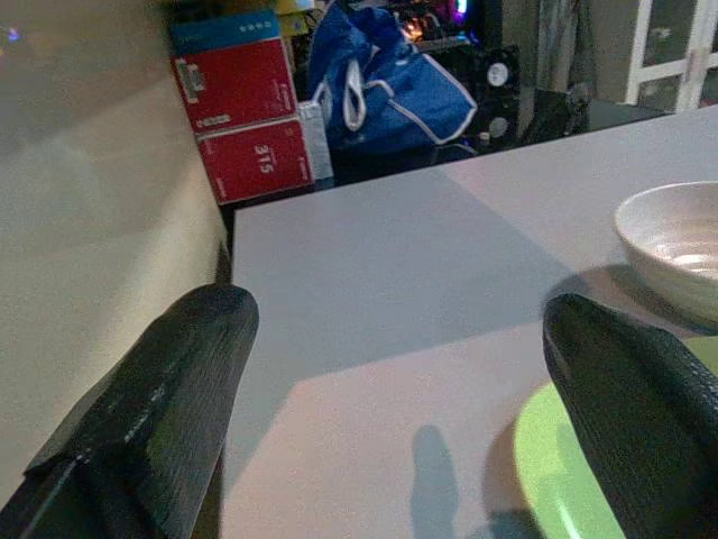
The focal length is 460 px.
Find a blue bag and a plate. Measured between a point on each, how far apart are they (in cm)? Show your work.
Blue bag: at (387, 98), depth ~ 73.9 cm
Plate: at (562, 491), depth ~ 21.4 cm
Difference in the image plane ~ 38.2 cm
Depth difference = 73.9 - 21.4 = 52.5 cm
Total distance = sqrt(difference in the image plane**2 + depth difference**2) = sqrt(38.2**2 + 52.5**2) = 64.9 cm
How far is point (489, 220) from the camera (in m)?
0.497
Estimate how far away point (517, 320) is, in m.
0.344
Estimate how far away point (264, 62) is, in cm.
63.5
